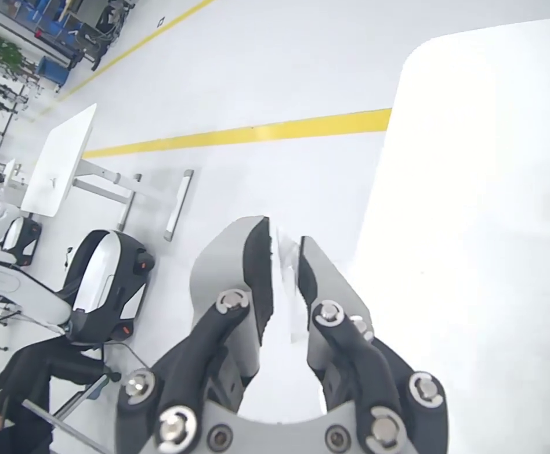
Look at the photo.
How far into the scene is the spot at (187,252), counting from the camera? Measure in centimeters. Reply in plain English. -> From the viewpoint of this photo, the spot at (187,252) is 160.2 centimeters away.
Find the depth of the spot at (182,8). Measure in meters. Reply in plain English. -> The distance between the lens and the spot at (182,8) is 2.739 meters.
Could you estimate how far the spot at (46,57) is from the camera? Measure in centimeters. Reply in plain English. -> From the lens, the spot at (46,57) is about 459.9 centimeters away.
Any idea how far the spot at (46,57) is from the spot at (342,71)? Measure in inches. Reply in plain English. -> The estimated distance from the spot at (342,71) to the spot at (46,57) is 225.1 inches.
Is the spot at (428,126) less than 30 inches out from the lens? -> yep
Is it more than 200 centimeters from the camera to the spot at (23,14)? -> yep
